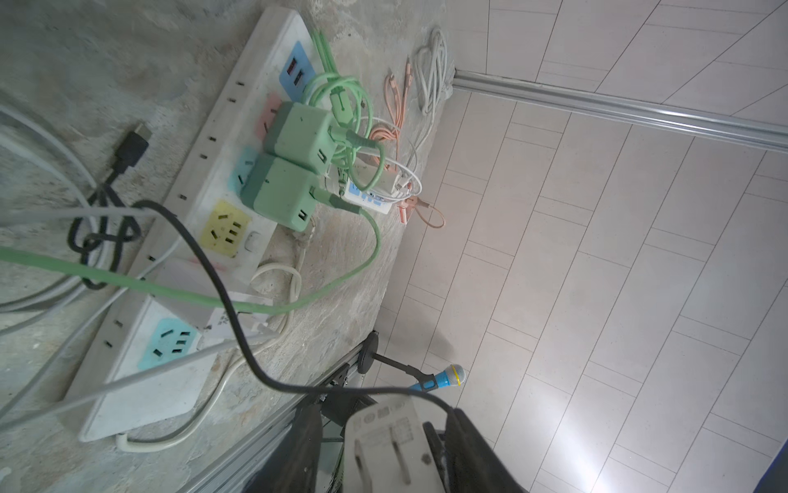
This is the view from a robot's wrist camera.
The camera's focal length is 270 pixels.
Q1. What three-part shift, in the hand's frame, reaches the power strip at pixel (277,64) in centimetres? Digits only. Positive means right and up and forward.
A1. (-7, 12, 18)

